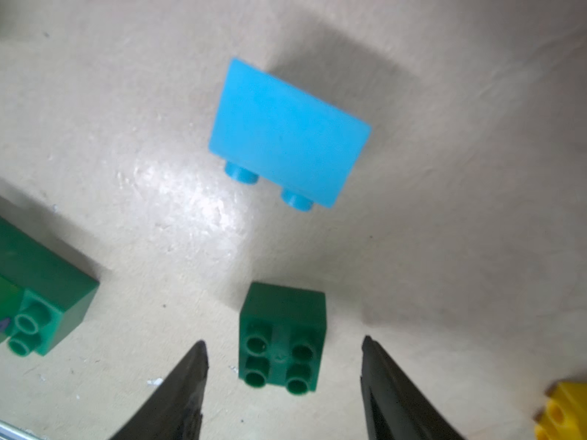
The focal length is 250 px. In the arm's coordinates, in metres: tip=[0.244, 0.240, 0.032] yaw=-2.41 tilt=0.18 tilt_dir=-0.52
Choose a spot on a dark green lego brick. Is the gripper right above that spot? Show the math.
Dark green lego brick: pixel (283, 314)
Where the gripper would land: (287, 362)
Offset right in the image ≈ -0.001 m
Offset up in the image ≈ 0.018 m
Image right, in the arm's axes = (cos(yaw), sin(yaw)) = (cos(-2.41), sin(-2.41)) = (-0.744, -0.668)
Image up, in the arm's axes = (-sin(yaw), cos(yaw)) = (0.668, -0.744)
Move = offset right × image right + offset up × image up = -0.001 × (-0.744, -0.668) + 0.018 × (0.668, -0.744) = (0.013, -0.013) m
Goal = tip + move = (0.244, 0.240) + (0.013, -0.013) = (0.257, 0.227) m
Length of the move = √(0.013² + (-0.013)²) = 0.018 m
Lined up (within 0.02 m)? 0.018 < 0.02, so yes
